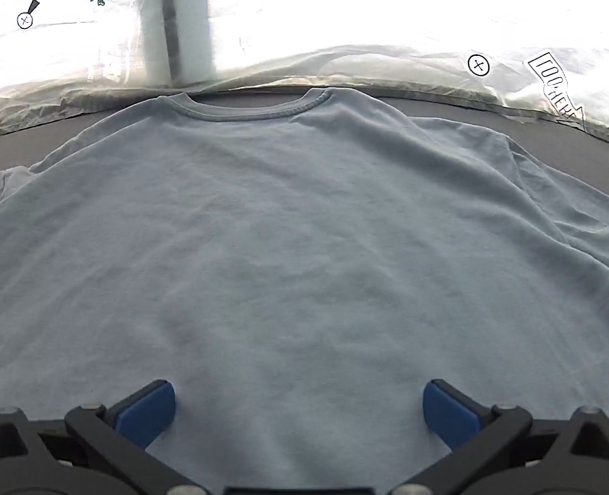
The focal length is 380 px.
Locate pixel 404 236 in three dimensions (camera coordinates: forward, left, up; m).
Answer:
(0.224, -0.059, 0.007)

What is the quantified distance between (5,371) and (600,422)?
0.793 ft

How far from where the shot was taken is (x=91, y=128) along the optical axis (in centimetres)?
32.9

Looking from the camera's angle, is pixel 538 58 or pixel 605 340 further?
pixel 538 58

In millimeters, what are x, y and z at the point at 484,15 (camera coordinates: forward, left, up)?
(362, -211, 283)

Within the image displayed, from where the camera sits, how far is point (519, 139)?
36.3cm

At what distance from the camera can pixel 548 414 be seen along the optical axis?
13.6 cm

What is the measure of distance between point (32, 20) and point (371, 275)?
52.8 cm

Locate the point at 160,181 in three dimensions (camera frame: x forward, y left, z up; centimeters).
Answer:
(27.1, 10.7, 5.1)

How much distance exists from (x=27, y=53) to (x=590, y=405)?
2.217 feet

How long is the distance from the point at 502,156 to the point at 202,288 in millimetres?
264

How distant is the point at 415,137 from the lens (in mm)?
315

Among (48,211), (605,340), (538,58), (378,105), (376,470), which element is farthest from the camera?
(538,58)

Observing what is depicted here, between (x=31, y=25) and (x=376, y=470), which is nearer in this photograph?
(x=376, y=470)

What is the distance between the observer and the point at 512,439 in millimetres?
66

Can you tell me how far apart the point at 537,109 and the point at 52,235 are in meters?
0.540

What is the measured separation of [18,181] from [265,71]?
287 millimetres

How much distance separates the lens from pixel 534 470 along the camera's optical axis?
5.1cm

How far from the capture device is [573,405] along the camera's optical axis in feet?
0.452

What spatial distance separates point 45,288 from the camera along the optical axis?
0.622 ft

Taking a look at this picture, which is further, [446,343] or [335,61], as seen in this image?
[335,61]

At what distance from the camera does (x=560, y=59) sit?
37.7cm

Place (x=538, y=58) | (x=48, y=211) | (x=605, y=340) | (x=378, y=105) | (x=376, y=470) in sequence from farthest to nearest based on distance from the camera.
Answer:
(x=538, y=58)
(x=378, y=105)
(x=48, y=211)
(x=605, y=340)
(x=376, y=470)
